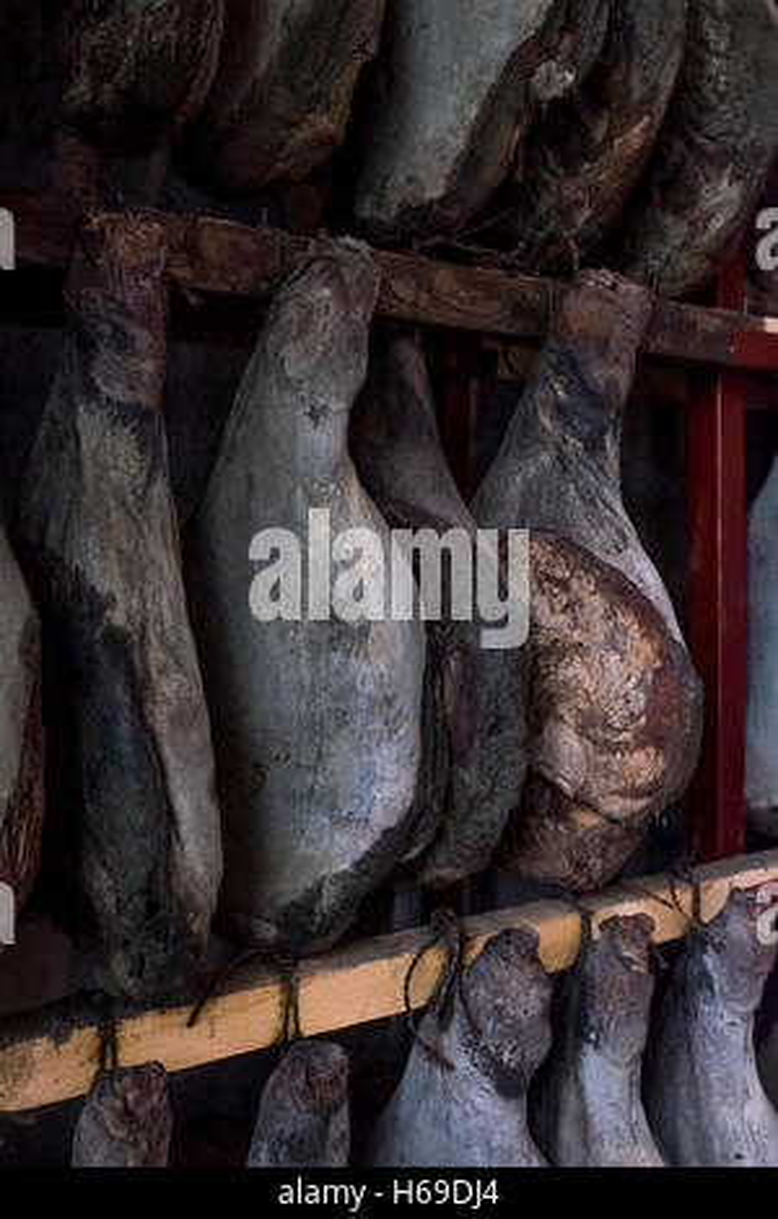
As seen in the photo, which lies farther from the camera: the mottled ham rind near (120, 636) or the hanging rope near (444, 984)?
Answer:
the hanging rope
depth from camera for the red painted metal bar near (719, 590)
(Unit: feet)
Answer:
approx. 6.5 ft
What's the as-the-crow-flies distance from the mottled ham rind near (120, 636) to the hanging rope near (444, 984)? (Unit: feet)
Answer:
approx. 1.5 ft
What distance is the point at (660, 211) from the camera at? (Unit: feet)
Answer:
approx. 6.3 ft
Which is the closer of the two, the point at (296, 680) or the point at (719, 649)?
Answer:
the point at (296, 680)
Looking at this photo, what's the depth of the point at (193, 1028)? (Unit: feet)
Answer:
approx. 5.1 ft
